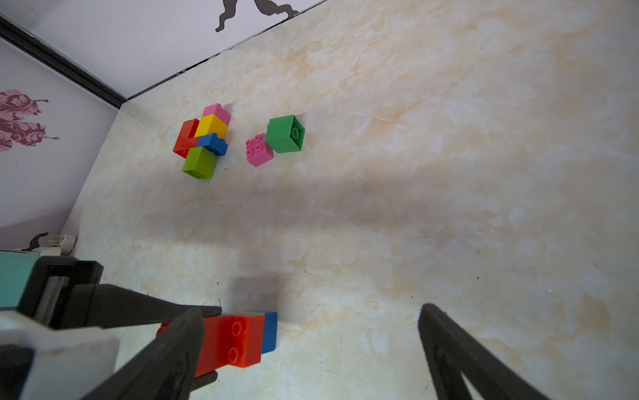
<question>With fake shallow focus locked on the nearest part of the scene, which of the held brick @ column 235, row 340 or the loose pink brick @ column 258, row 149 would look softer?
A) the held brick B) the loose pink brick</question>
<answer>B</answer>
<question>If y counts upward from the bottom of the image, does min(y of the loose pink brick @ column 258, row 149, y of the blue brick @ column 270, row 332) equal the y of the loose pink brick @ column 258, row 149?
A) yes B) no</question>
<answer>B</answer>
<question>Would shifting the gripper to the left, as the camera sees it, shrink its sideways misalignment with the held brick @ column 235, row 340?
A) no B) yes</question>
<answer>B</answer>
<question>After a quarter turn clockwise of the image, which of the held brick @ column 235, row 340 or the loose pink brick @ column 258, row 149 lies closer to the right edge?
A) the held brick B) the loose pink brick</question>
<answer>B</answer>
<question>In 'the loose pink brick @ column 258, row 149 is ___ the camera than the held brick @ column 235, row 340', which phrase, closer to or farther from, would make the sentence wrong?
A) farther from B) closer to</question>
<answer>B</answer>
